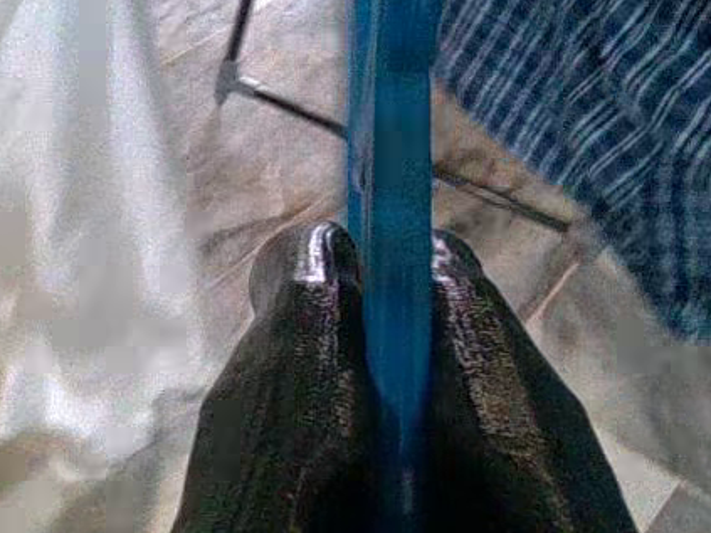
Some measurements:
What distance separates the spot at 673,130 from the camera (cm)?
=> around 34.5 cm
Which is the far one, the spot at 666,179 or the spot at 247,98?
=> the spot at 247,98
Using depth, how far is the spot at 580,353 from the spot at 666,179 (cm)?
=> around 61.0 cm
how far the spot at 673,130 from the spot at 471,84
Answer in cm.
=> around 17.6 cm
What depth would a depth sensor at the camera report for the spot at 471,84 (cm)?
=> around 49.3 cm
